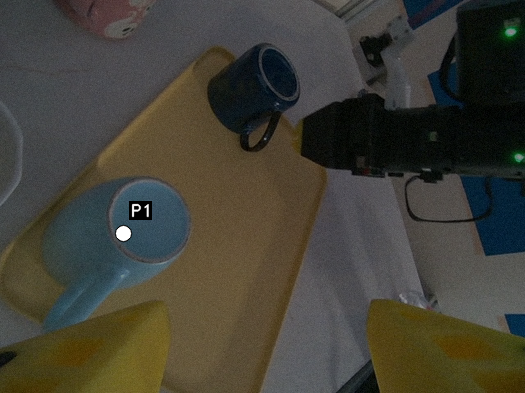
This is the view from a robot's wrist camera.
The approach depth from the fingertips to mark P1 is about 0.093 meters.
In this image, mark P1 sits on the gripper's left.
